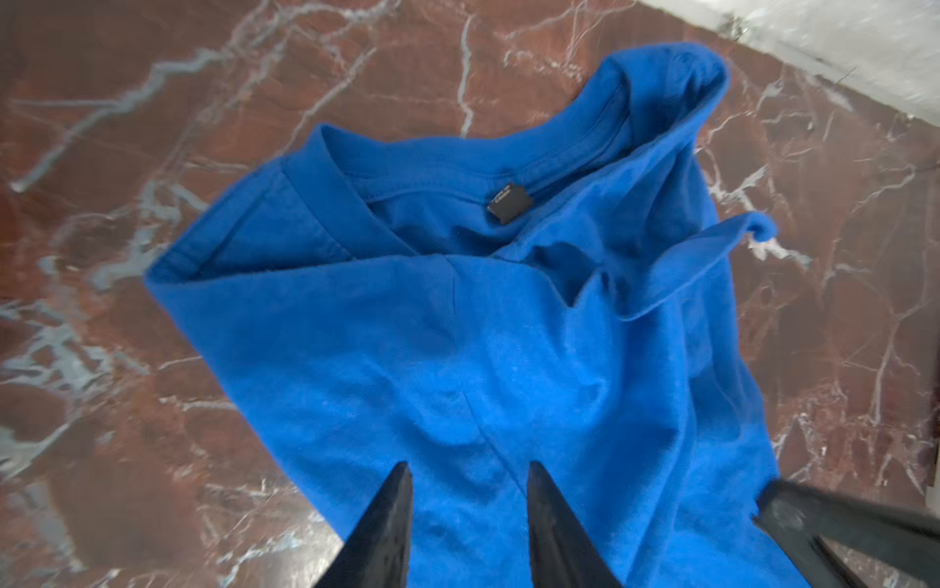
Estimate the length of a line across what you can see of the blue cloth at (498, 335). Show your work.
Real span ≈ 24.0 cm
Edge pixels: (205, 360), (735, 315)
Span in the image = √((735 − 205)² + (360 − 315)²) = 532 px
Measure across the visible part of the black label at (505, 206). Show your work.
Real span ≈ 1.7 cm
Edge pixels: (494, 215), (526, 190)
Span in the image = √((526 − 494)² + (215 − 190)²) = 41 px
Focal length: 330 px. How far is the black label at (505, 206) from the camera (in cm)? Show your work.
Depth = focal length × real span ÷ span in the image = 330 × 1.7 ÷ 41 = 13.7 cm
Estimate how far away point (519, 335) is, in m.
0.134
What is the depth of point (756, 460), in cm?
19.8
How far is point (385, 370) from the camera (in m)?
0.122
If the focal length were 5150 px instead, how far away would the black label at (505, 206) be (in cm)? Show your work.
Depth = focal length × real span ÷ span in the image = 5150 × 1.7 ÷ 41 = 213.5 cm
